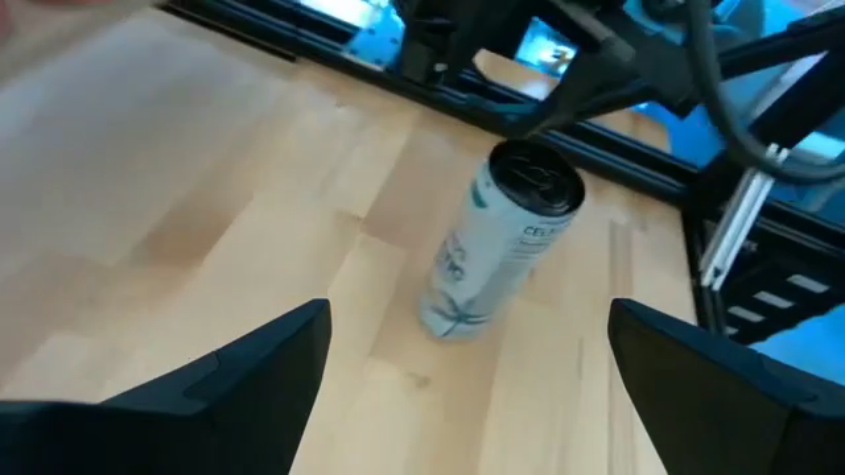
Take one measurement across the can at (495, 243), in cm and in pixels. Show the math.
True size ≈ 5.1 cm
Edge pixels: (459, 219), (531, 267)
Apparent size = √((531 - 459)² + (267 - 219)²) = 87 px
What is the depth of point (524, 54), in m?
0.661
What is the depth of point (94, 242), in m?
0.303
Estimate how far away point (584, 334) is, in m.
0.365
